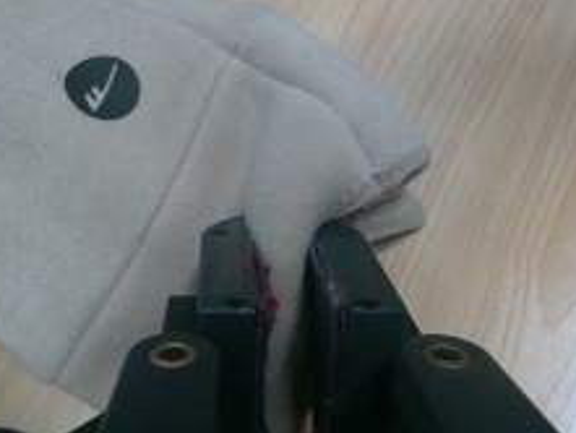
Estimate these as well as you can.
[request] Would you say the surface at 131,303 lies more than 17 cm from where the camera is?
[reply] no
